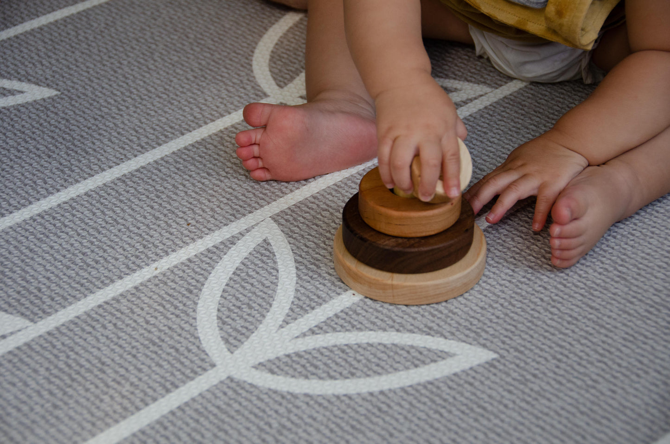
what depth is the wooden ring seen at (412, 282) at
Estimated at 63.2 cm.

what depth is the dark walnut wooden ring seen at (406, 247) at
Estimated at 62.9 cm.

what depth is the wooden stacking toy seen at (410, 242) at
Estimated at 63.4 cm.

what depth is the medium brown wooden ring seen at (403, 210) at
Estimated at 62.8 cm.

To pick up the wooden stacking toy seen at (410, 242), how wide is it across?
Close to 9.9 cm.

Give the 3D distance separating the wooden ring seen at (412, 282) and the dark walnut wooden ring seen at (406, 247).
I'd say 2.4 cm.

